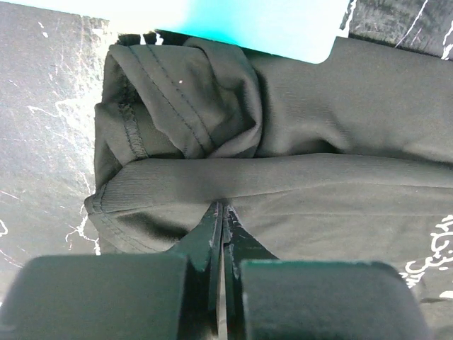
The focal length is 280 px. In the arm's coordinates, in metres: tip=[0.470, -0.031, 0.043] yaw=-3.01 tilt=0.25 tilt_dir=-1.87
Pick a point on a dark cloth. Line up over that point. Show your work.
Dark cloth: pixel (329, 155)
Where the gripper would land: (224, 208)
Error right in the picture ~ 0.056 m
Error up in the picture ~ 0.027 m
Picture right, in the arm's axes = (cos(yaw), sin(yaw)) = (cos(-3.01), sin(-3.01)) = (-0.991, -0.131)
Picture up, in the arm's axes = (-sin(yaw), cos(yaw)) = (0.131, -0.991)
Move = error right * picture right + error up * picture up = 0.056 * (-0.991, -0.131) + 0.027 * (0.131, -0.991) = (-0.052, -0.034) m
New position = tip + move = (0.470, -0.031) + (-0.052, -0.034) = (0.418, -0.065) m
Distance to move = sqrt((-0.052)**2 + (-0.034)**2) = 0.062 m
Lined up before moving (within 0.02 m)? 0.062 >= 0.02, so no
